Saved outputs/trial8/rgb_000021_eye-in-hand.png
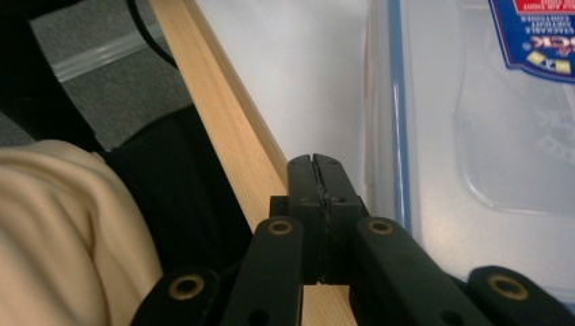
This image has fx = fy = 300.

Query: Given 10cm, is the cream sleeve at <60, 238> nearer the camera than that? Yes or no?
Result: No
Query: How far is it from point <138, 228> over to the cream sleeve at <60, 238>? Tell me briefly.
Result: Roughly 5.2cm.
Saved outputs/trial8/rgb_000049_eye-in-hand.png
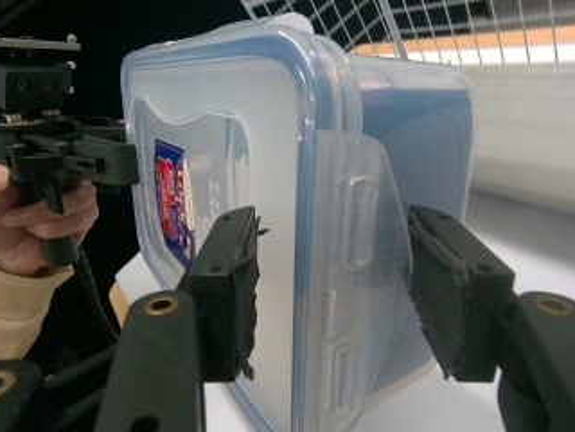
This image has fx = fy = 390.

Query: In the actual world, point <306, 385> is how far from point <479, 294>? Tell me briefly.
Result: approx 4.6cm
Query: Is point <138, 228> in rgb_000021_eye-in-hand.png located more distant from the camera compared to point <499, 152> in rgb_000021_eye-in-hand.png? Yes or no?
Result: Yes
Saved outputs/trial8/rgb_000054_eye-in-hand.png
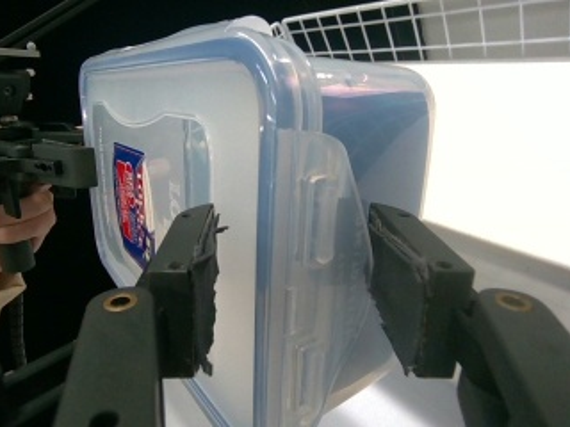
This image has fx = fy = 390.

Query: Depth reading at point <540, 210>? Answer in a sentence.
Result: I'd estimate 39.1cm.
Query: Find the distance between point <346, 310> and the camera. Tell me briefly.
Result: Approximately 10.5cm.
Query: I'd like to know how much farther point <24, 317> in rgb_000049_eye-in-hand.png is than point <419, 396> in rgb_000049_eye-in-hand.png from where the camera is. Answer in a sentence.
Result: I'd say 8.9cm.
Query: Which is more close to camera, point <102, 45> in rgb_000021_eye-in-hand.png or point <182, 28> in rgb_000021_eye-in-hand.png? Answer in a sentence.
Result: Pretty sure it's point <182, 28> in rgb_000021_eye-in-hand.png.
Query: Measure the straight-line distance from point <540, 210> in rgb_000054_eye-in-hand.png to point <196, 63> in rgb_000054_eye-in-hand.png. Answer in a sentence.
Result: The distance is about 39.4cm.
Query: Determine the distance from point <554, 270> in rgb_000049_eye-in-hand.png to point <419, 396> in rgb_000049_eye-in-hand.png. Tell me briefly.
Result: Around 11.9cm, point to point.
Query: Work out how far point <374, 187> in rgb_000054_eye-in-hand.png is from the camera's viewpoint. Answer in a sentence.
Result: That's 11.5cm.
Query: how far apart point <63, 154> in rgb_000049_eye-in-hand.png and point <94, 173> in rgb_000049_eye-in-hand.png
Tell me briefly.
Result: Close to 2.2cm.
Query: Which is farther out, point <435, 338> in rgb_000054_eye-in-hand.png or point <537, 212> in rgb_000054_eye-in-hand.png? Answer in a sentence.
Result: Point <537, 212> in rgb_000054_eye-in-hand.png is further.
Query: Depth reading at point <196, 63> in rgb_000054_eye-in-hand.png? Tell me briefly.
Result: About 11.0cm.
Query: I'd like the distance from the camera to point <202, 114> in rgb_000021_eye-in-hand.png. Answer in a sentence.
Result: It's 20.1cm away.
